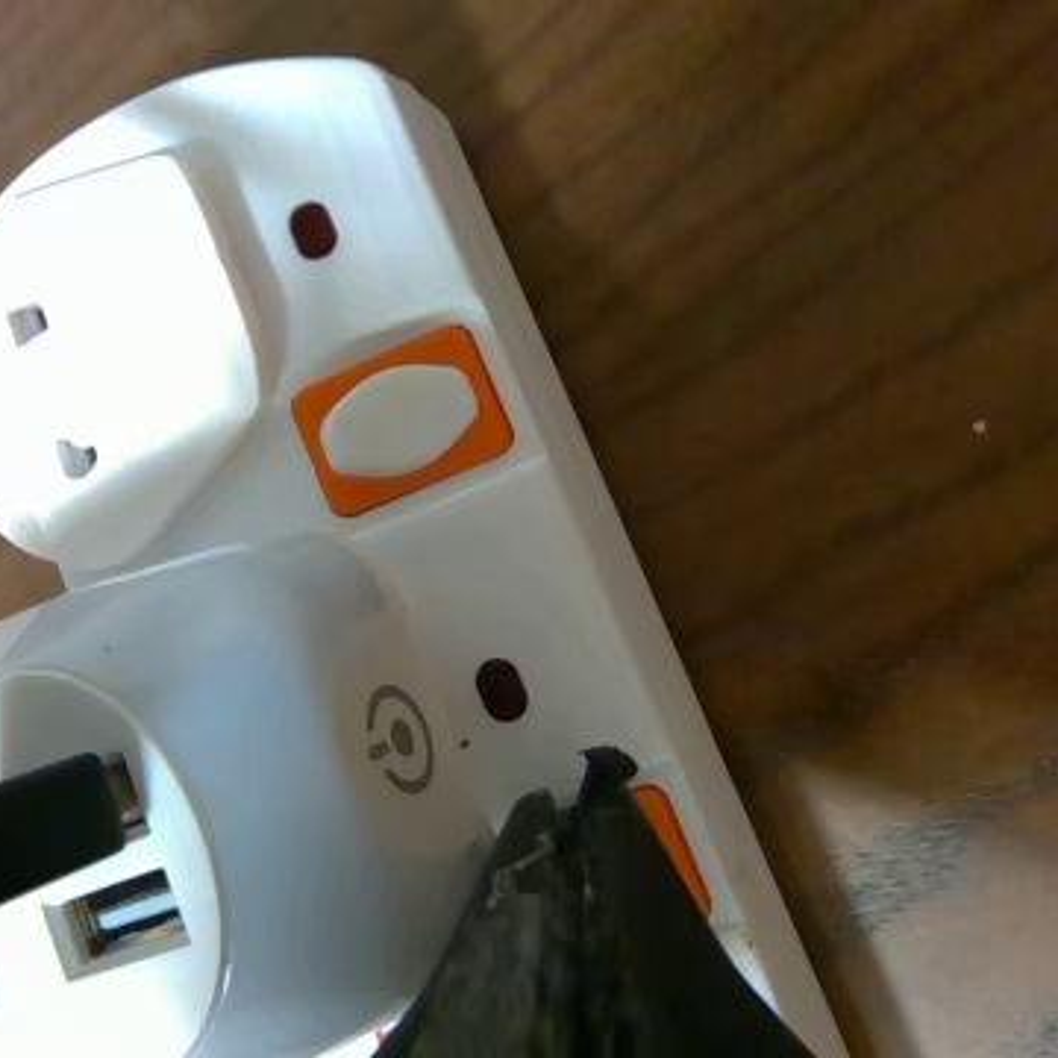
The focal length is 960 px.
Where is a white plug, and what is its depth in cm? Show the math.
Location: (89, 342)
Edge pixels: (36, 188), (161, 531)
Apparent span = √((161 − 36)² + (531 − 188)²) = 365 px
Real span ≈ 4.4 cm
Depth = focal length × real span ÷ apparent span = 960 × 4.4 ÷ 365 = 11.6 cm
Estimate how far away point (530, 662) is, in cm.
10.2
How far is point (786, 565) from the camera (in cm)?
11.3
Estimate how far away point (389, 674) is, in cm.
8.5
